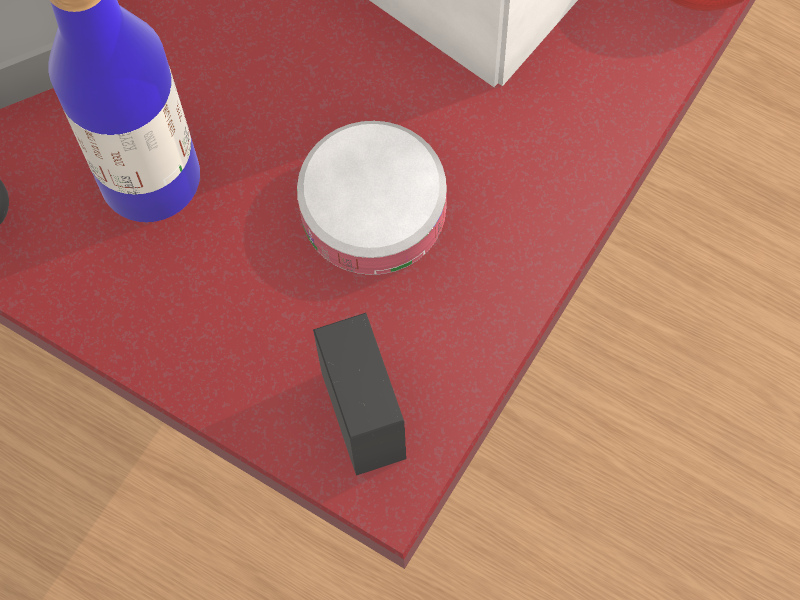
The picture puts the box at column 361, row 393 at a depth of 84.5 cm.
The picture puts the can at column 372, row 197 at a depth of 92.8 cm.
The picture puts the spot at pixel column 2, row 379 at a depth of 165.2 cm.
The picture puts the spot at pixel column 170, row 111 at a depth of 87.3 cm.
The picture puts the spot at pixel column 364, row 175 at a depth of 93.2 cm.
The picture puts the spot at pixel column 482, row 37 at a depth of 94.7 cm.
